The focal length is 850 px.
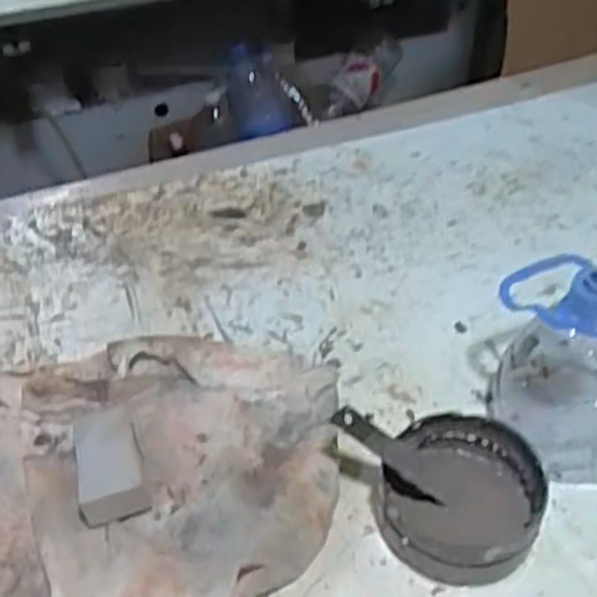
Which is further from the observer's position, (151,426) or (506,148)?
(506,148)

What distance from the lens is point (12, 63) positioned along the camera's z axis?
1621mm

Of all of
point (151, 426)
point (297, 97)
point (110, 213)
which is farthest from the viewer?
point (297, 97)

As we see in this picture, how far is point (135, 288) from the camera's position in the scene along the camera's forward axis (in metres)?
0.688

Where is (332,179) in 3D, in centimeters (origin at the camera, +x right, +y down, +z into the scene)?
(3.1, -11.2, 80.3)

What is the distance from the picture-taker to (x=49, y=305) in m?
0.670

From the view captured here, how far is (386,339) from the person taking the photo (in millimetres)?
638

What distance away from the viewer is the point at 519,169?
799 millimetres

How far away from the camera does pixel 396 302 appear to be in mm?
670

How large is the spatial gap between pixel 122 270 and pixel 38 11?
2.445ft

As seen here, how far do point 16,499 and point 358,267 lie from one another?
0.324 meters

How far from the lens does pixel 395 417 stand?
58.4 centimetres

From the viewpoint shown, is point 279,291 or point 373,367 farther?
point 279,291

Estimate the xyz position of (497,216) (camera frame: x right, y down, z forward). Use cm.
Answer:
(17.0, -7.1, 74.2)

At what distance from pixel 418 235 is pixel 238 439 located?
10.84 inches

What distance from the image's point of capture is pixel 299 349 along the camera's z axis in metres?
0.626

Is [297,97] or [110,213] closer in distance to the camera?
[110,213]

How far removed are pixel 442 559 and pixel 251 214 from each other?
37.9 centimetres

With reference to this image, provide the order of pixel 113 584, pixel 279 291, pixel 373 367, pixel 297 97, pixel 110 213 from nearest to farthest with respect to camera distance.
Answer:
pixel 113 584, pixel 373 367, pixel 279 291, pixel 110 213, pixel 297 97

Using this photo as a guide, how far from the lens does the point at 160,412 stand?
1.816ft

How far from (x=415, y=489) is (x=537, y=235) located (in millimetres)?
312

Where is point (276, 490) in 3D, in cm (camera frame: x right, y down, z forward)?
(-1.3, 11.4, 50.6)

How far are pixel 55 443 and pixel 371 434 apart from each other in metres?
0.206
